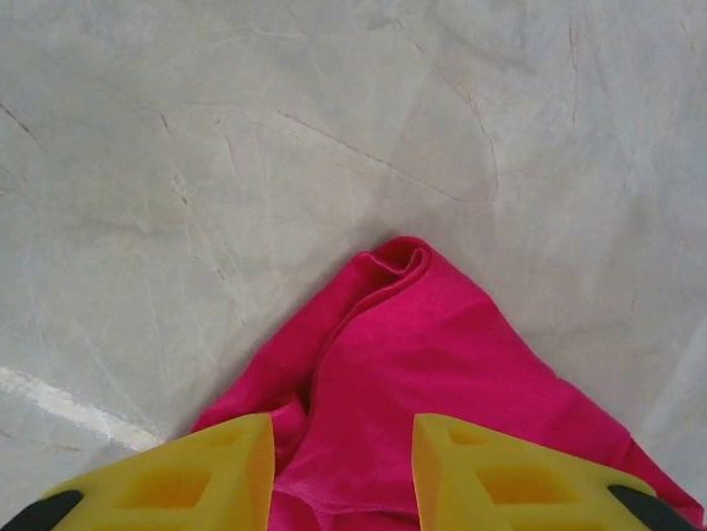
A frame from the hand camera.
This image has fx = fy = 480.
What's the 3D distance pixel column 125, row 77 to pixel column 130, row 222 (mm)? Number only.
47
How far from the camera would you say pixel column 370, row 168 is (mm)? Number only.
200
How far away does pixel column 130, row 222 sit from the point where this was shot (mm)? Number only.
164
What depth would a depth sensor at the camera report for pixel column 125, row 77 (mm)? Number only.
149
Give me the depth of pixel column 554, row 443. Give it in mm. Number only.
320
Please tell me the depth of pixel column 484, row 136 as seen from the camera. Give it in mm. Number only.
222
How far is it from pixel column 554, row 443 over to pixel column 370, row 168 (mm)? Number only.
235
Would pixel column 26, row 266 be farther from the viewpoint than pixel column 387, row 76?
No.
